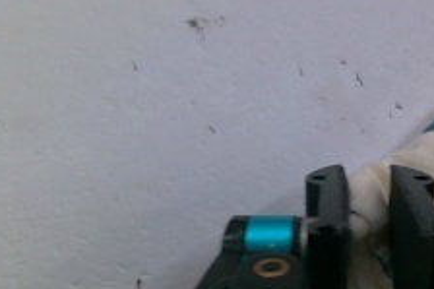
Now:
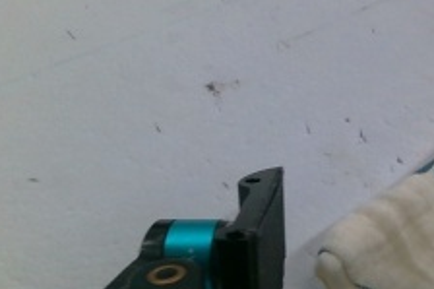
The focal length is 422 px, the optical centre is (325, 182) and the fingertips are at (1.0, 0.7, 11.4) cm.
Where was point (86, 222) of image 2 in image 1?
[57, 167]
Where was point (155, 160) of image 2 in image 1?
[134, 101]
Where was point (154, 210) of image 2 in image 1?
[134, 156]
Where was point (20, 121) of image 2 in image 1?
out of view
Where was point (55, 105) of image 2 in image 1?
[16, 39]
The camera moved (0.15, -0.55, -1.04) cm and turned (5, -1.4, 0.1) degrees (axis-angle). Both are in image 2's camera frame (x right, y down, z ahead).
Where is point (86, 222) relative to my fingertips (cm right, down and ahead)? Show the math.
In image 1: (57, 167)
Lens distortion: small
Corrected for the turn = (57, 167) rotated by (-5, 1.4, -0.1) degrees = (71, 204)
Disparity in y = 204 - 222 = -18 px
Pixels from centre = 204 - 182 = 22 px
Depth = (focal length * move down - pixels from centre * move ahead) / disparity = (422 * (-0.55) - 22 * (-1.04)) / (-18) = (-232.1 - (-22.88)) / (-18) = -209.22 / (-18) = 11.6 cm
Right of the camera = (x - centre x) * depth / focal length = (86 - 325) * 11.6 / 422 = -6.6 cm
Down from the camera = (y - centre y) * depth / focal length = (222 - 182) * 11.6 / 422 = 1.1 cm
From the fingertips = (right, down, depth) - fingertips = (-6.6, 1.1, 11.6) - (1.0, 0.7, 11.4) = (-7.6, 0.4, 0.2) cm
If I closed now, would that point be between the fingertips? no
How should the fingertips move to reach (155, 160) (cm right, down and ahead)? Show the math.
In image 1: (134, 101)
Lens distortion: small
Corrected for the turn = (134, 101) rotated by (-5, 1.4, -0.1) degrees = (149, 140)
Disparity in y = 140 - 160 = -20 px
Pixels from centre = 140 - 182 = -42 px
Depth = (focal length * move down - pixels from centre * move ahead) / disparity = (422 * (-0.55) - (-42) * (-1.04)) / (-20) = (-232.1 - 43.68) / (-20) = -275.78 / (-20) = 13.8 cm
Right of the camera = (x - centre x) * depth / focal length = (155 - 325) * 13.8 / 422 = -5.6 cm
Down from the camera = (y - centre y) * depth / focal length = (160 - 182) * 13.8 / 422 = -0.7 cm
From the fingertips = (right, down, depth) - fingertips = (-5.6, -0.7, 13.8) - (1.0, 0.7, 11.4) = (-6.6, -1.4, 2.4) cm
If I closed now, would that point be between the fingertips? no
